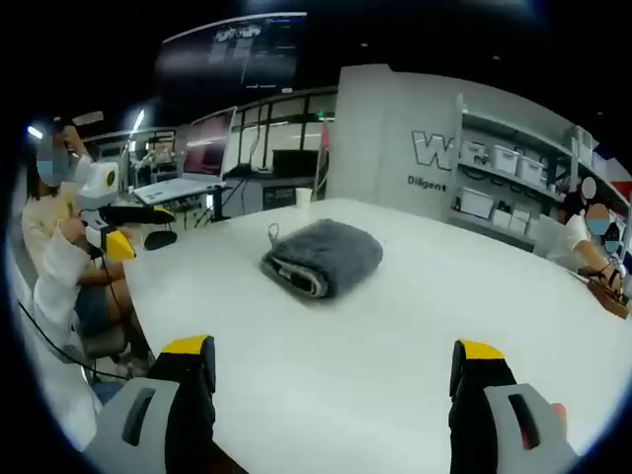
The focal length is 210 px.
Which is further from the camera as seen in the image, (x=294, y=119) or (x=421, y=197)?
(x=294, y=119)

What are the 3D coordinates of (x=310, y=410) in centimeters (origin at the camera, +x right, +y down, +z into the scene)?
(-1.6, 15.3, 15.1)

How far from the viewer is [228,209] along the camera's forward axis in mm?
2490

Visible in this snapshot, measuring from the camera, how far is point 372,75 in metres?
2.160

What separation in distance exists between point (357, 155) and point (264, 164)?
2446 mm

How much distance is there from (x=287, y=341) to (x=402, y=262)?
1.163ft

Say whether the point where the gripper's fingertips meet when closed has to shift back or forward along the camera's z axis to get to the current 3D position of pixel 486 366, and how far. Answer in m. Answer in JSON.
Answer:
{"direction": "back", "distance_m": 0.066}

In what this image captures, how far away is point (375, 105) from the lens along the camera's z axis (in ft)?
7.657

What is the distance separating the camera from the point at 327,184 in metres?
2.945

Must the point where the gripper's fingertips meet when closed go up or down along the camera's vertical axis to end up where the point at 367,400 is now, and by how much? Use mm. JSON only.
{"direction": "down", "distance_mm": 99}

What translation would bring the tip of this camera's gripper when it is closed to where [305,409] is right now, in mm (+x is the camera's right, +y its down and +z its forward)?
(-32, 97, 23)

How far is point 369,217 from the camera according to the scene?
886 mm

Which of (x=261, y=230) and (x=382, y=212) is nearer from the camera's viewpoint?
(x=261, y=230)

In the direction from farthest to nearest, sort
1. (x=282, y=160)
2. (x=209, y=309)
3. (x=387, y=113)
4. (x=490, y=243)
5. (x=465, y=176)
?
(x=282, y=160) → (x=387, y=113) → (x=465, y=176) → (x=490, y=243) → (x=209, y=309)

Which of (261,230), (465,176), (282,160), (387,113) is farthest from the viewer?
(282,160)

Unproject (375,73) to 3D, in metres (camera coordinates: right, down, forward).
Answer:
(0.672, -2.438, 2.133)

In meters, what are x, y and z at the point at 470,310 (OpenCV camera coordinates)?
(0.269, 0.121, 0.314)

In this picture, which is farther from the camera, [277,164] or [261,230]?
[277,164]

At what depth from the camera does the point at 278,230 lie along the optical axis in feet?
1.975

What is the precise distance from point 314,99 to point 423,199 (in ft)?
8.903

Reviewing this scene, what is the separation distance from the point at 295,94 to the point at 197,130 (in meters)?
3.670

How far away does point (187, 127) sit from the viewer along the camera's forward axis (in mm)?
3776

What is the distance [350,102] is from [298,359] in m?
3.106

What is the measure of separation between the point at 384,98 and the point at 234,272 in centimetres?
296.6

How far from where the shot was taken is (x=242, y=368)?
0.183 m

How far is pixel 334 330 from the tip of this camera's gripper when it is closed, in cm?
14.6

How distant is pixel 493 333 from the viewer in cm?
25.0
